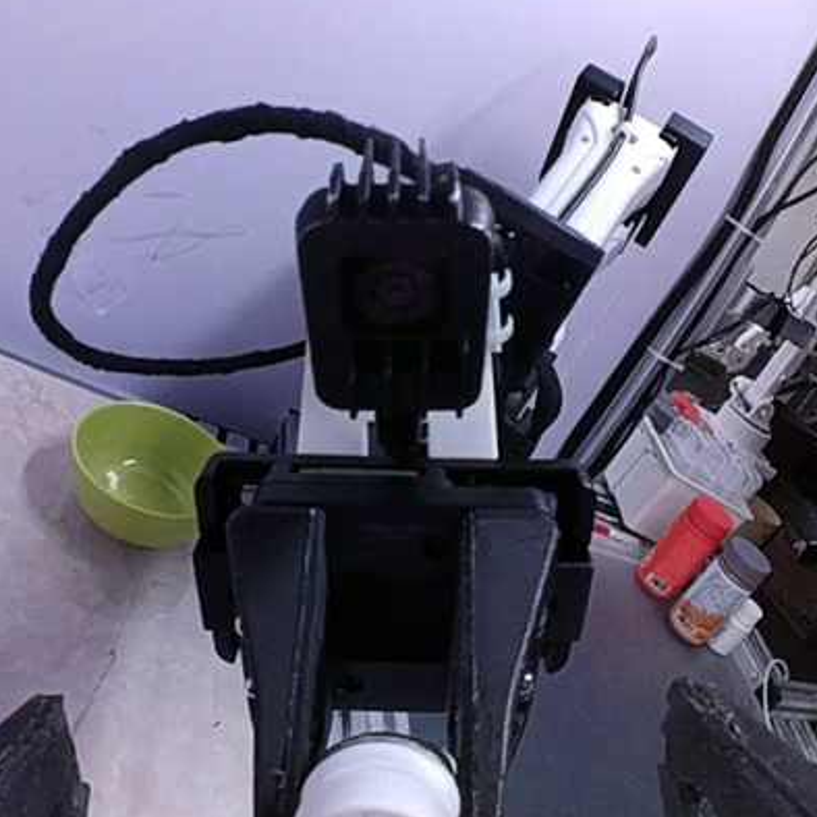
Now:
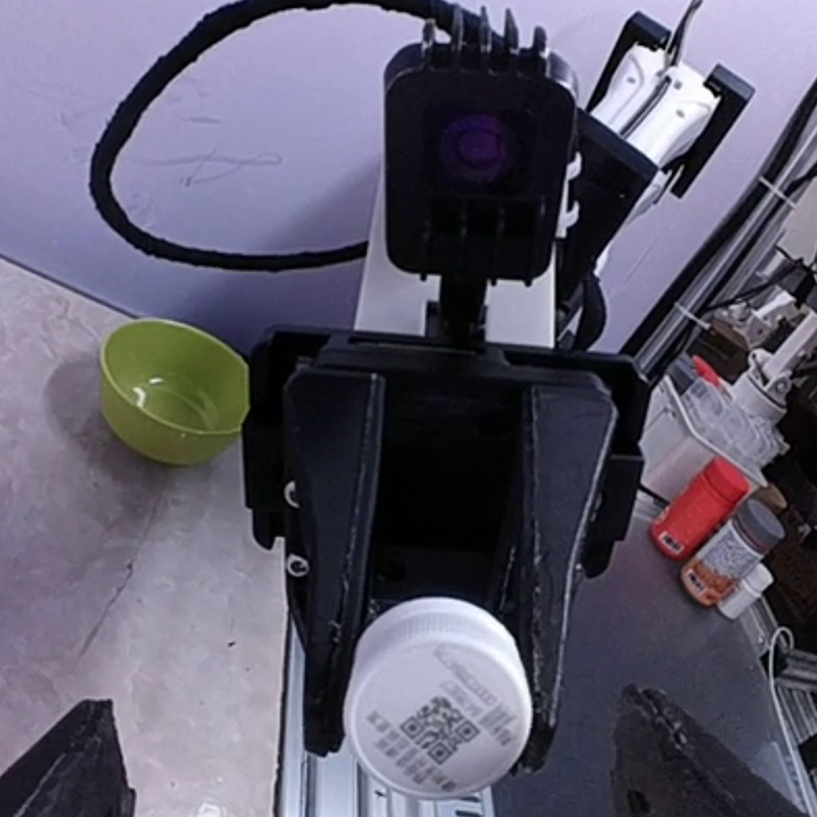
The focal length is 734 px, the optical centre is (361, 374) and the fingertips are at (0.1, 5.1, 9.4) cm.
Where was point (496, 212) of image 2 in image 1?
[420, 351]
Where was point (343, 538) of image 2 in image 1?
[285, 684]
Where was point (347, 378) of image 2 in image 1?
[286, 515]
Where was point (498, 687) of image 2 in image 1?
out of view
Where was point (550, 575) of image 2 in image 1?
[488, 712]
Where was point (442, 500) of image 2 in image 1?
[390, 623]
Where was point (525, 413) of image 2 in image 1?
[464, 542]
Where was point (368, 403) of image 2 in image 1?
[307, 542]
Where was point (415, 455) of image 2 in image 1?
[362, 580]
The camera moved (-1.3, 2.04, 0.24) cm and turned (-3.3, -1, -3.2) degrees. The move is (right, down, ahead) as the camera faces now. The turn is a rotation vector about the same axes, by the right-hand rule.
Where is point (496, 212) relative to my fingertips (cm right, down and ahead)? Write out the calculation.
In image 1: (420, 351)
Lens distortion: small
With the camera's turn undone = (420, 351) rotated by (3.3, 1, 3.2) degrees = (436, 312)
Shift in y = 312 - 212 = 100 px
Pixels from centre = 312 - 374 = -62 px
Depth = (focal length * move down - pixels from centre * move ahead) / shift = (734 * 2.04 - (-62) * 0.24) / 100 = (1497.36 - (-14.88)) / 100 = 1512.24 / 100 = 15.1 cm
Right of the camera = (x - centre x) * depth / focal length = (496 - 361) * 15.1 / 734 = 2.8 cm
Down from the camera = (y - centre y) * depth / focal length = (212 - 374) * 15.1 / 734 = -3.3 cm
Offset = (right, down, depth) - fingertips = (2.8, -3.3, 15.1) - (0.1, 5.1, 9.4) = (2.7, -8.4, 5.7) cm
Would closing now pinch that exact spot? no
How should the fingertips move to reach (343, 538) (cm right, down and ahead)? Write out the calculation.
In image 1: (285, 684)
Lens distortion: too large to triangulate
Estimated depth ~ 13.2 cm
Right of the camera = (x - centre x) * depth / focal length = (343 - 361) * 13.2 / 734 = -0.3 cm
Down from the camera = (y - centre y) * depth / focal length = (538 - 374) * 13.2 / 734 = 2.9 cm
Offset = (right, down, depth) - fingertips = (-0.3, 2.9, 13.2) - (0.1, 5.1, 9.4) = (-0.4, -2.2, 3.8) cm
Would closing now pinch that exact spot? no
